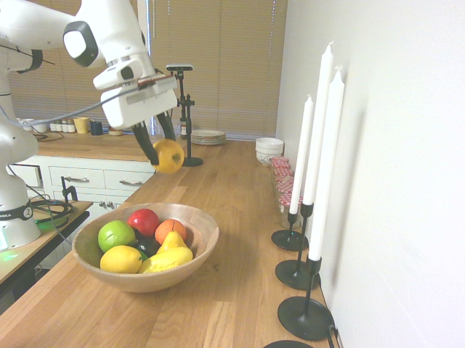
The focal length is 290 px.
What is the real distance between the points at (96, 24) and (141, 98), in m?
0.151
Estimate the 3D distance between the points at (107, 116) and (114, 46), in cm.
13.4
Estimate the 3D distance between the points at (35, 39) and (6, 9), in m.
0.078
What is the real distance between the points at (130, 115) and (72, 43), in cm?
19.4
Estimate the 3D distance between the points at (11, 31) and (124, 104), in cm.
38.4
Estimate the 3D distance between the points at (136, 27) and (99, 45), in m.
0.081
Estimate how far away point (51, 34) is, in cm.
69.2
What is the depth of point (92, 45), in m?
0.556
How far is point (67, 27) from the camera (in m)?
0.560
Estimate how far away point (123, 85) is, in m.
0.534
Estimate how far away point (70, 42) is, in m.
0.574
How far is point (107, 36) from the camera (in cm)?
53.6
